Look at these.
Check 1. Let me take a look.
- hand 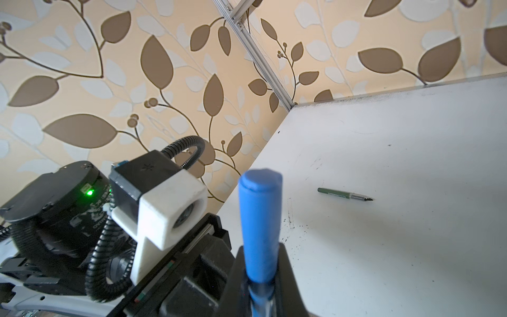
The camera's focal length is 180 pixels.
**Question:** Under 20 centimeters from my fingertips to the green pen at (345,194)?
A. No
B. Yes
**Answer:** A

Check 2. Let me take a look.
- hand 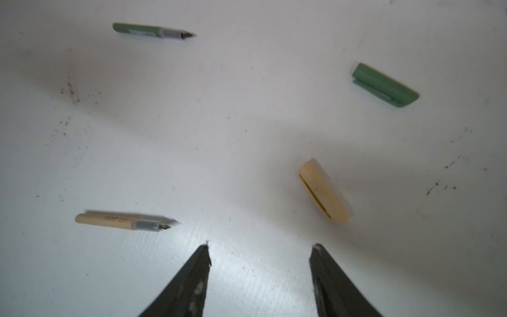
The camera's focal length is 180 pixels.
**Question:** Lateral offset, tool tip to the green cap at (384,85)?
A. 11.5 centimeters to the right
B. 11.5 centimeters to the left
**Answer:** A

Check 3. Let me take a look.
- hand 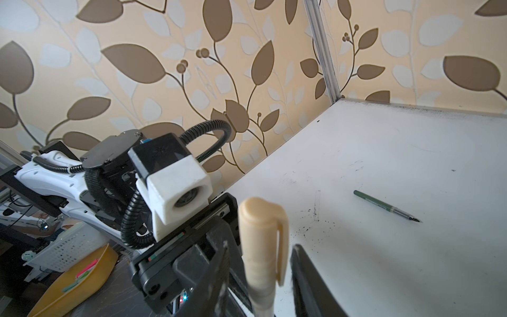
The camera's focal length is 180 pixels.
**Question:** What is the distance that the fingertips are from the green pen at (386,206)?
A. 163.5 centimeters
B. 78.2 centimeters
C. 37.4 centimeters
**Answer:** C

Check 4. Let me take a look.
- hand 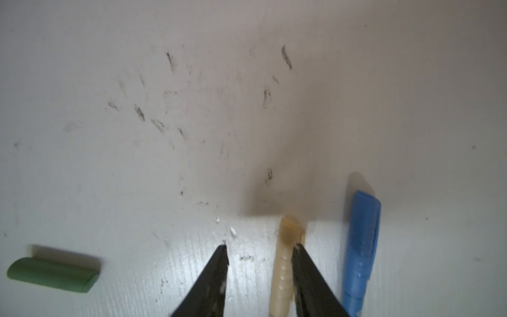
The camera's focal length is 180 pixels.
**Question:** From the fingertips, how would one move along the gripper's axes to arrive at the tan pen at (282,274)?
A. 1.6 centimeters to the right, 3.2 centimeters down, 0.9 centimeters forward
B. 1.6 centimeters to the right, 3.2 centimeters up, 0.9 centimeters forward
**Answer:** A

